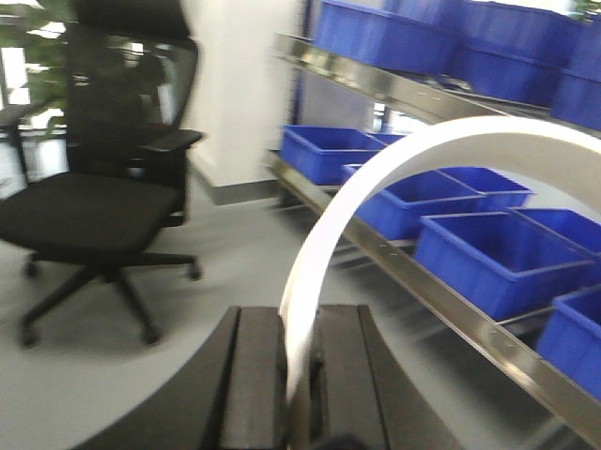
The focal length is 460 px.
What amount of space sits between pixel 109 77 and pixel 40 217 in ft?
1.838

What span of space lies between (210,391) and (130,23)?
1754 mm

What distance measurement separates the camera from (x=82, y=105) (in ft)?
5.394

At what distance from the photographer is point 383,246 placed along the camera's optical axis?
5.170 ft

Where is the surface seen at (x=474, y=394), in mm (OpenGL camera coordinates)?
(583, -611, -1518)

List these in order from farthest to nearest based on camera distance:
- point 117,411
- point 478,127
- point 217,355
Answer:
1. point 117,411
2. point 478,127
3. point 217,355

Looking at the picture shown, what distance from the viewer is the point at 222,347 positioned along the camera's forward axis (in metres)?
0.093

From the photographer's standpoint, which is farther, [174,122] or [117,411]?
[174,122]

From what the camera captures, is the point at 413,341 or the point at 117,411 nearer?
the point at 117,411

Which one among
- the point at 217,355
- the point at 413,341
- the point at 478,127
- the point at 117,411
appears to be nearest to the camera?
the point at 217,355

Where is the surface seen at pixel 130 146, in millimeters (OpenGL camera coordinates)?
(-572, 202, -1684)

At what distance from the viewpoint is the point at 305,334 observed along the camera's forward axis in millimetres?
98

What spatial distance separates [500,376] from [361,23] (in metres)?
1.265

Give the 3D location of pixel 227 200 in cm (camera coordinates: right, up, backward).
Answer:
(-33.7, 1.6, -248.0)

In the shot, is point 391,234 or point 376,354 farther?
point 391,234

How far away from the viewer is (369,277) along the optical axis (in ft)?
6.660

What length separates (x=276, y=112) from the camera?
7.168 feet

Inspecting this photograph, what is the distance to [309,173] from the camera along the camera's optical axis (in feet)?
6.660

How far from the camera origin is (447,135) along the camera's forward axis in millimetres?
135

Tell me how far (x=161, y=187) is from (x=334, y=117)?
42.20 inches

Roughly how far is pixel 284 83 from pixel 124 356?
1322mm

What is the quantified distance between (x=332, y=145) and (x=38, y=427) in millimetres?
1556

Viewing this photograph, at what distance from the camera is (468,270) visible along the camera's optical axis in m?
1.297
